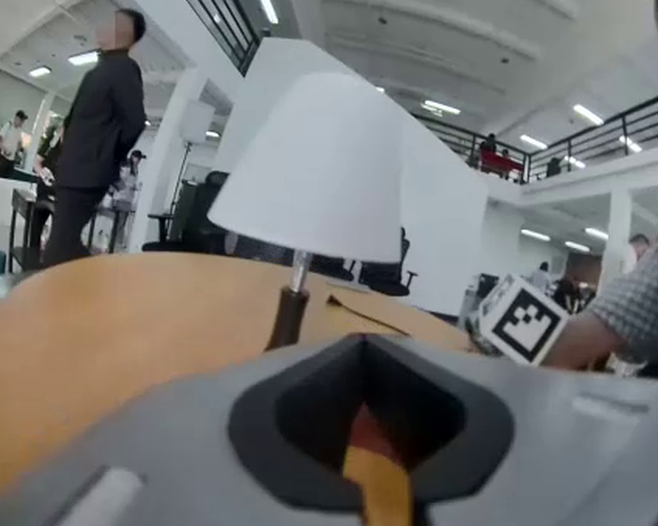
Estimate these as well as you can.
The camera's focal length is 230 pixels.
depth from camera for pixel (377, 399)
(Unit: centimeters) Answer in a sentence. In this image, the depth of pixel (377, 399) is roughly 10.6 cm.
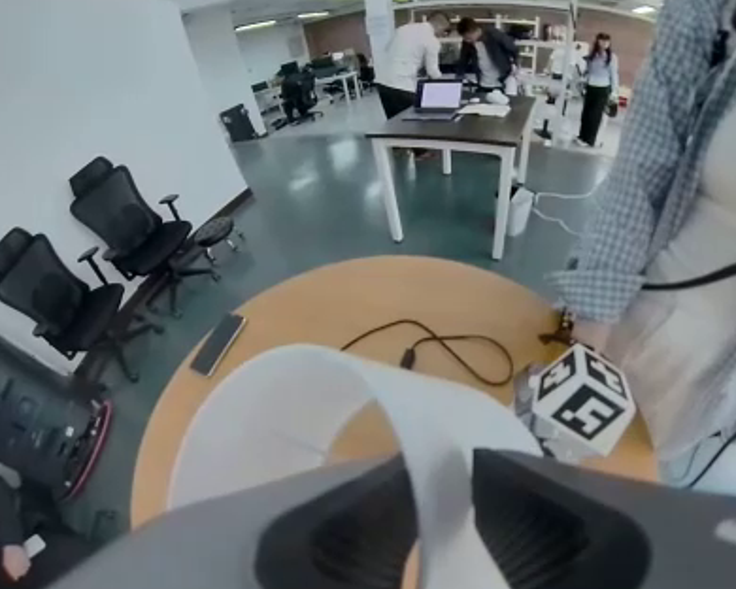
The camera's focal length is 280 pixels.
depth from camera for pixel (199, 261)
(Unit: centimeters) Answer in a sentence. In this image, the depth of pixel (199, 261) is roughly 233.0 cm.
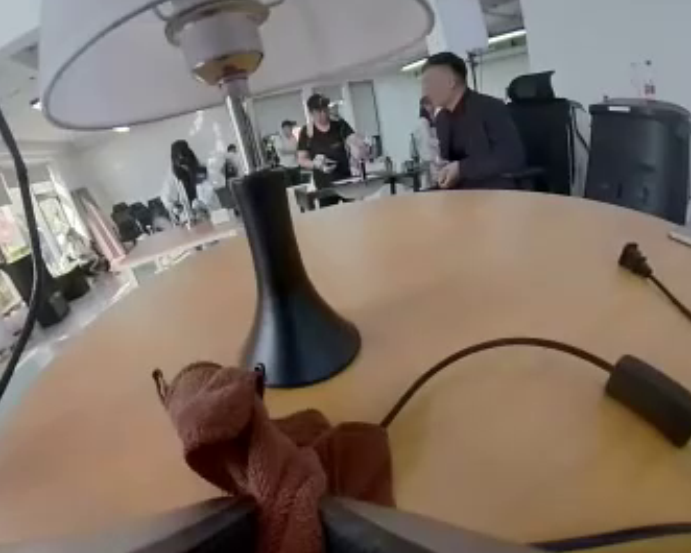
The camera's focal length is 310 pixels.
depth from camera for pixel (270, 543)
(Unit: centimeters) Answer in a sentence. In this image, the depth of pixel (270, 543) is roughly 7.2 cm.
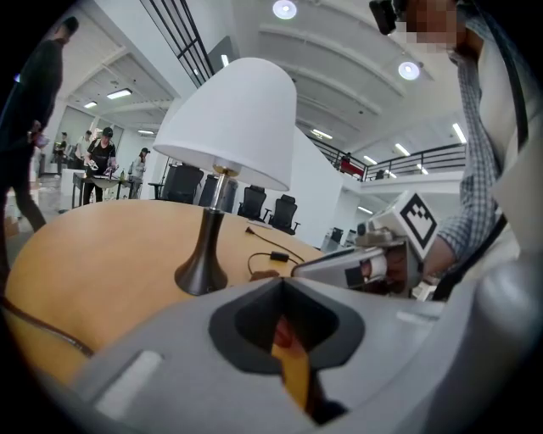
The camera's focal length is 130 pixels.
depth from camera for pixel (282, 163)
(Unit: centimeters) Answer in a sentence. In this image, the depth of pixel (282, 163) is roughly 14.1 cm.
